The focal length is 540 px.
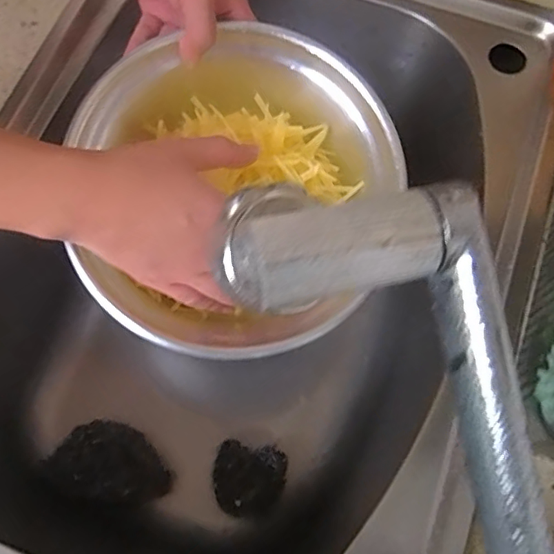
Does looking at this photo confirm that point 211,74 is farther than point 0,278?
No

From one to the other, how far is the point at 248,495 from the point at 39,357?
0.800ft

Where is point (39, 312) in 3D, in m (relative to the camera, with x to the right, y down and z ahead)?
(-0.242, 0.036, 0.538)

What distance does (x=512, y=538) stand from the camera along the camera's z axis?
0.549 feet

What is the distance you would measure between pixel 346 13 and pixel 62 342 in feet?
1.36

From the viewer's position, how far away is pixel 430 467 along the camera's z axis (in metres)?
0.35

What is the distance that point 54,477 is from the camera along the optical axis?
464mm

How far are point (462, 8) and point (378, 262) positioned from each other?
0.41 meters

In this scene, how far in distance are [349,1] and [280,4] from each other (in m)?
0.06

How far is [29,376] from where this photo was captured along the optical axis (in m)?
0.51

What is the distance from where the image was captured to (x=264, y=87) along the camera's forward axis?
466 millimetres

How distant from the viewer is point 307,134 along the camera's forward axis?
464mm

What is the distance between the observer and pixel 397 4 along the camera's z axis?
47.1 centimetres

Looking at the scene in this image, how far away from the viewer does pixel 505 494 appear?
0.17 metres

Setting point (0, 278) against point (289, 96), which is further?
point (0, 278)

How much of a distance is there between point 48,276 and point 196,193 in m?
0.28

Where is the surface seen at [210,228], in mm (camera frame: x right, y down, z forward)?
(-44, -31, 352)

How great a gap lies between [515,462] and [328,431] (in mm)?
373

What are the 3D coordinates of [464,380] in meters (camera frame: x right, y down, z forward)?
(0.059, 0.033, 0.173)

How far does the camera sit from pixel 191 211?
1.128 ft
